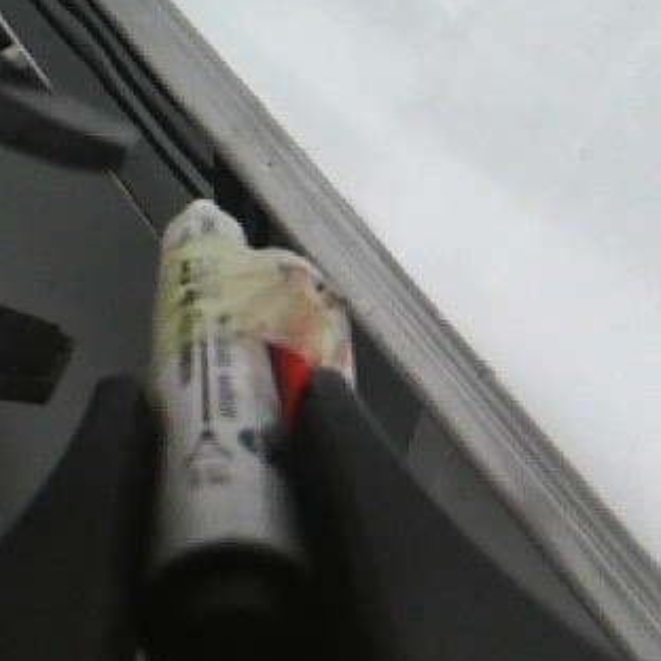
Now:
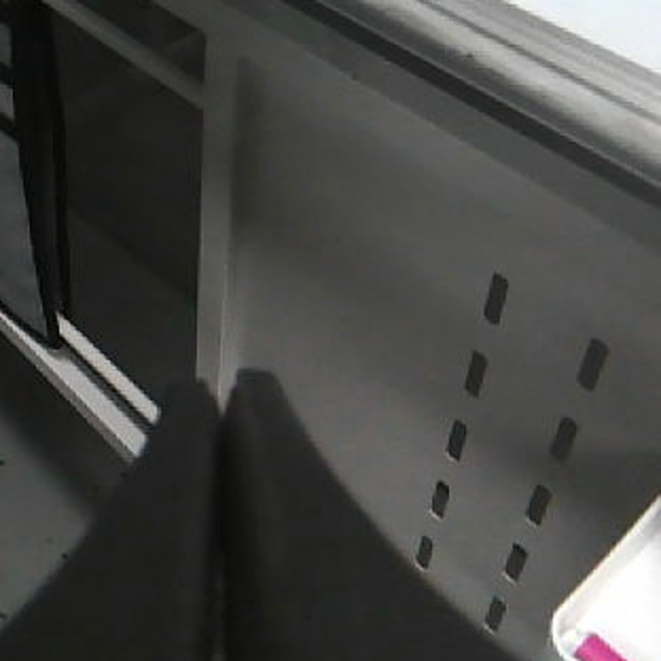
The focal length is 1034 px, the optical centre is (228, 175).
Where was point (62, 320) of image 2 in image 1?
hidden
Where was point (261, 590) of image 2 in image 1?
on the gripper
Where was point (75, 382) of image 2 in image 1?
hidden
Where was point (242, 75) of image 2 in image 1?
hidden
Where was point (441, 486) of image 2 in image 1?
out of view
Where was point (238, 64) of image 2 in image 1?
hidden
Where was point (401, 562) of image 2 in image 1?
on the gripper
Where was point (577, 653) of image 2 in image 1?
out of view
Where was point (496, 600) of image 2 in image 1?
out of view
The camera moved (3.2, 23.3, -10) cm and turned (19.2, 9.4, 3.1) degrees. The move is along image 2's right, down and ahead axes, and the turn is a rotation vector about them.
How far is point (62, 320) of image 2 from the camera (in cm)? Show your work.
Same point in image 1: hidden, so can't triangulate
Depth ≈ 71.8 cm
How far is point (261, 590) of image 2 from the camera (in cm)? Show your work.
Same point in image 1: it moves with the camera, so can't triangulate
Depth ≈ 7.5 cm
